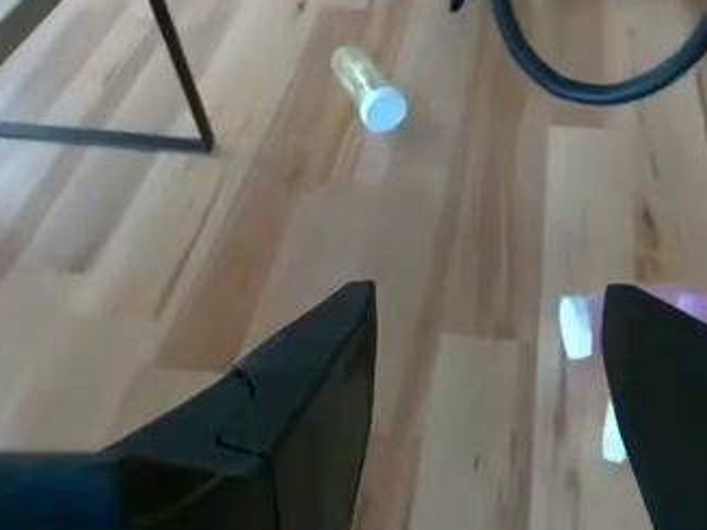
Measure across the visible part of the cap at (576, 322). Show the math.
Actual size ≈ 2.8 cm
Edges: (576, 295), (576, 360)
Size in the image = 360 - 295 = 65 px
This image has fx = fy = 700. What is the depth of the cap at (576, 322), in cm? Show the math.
Depth = focal length × actual size / size in the image = 700 × 2.8 / 65 = 30.2 cm
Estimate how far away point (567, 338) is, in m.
0.30
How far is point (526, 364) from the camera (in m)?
0.30
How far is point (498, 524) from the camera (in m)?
0.25
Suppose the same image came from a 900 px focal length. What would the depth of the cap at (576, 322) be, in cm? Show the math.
Depth = focal length × actual size / size in the image = 900 × 2.8 / 65 = 38.8 cm
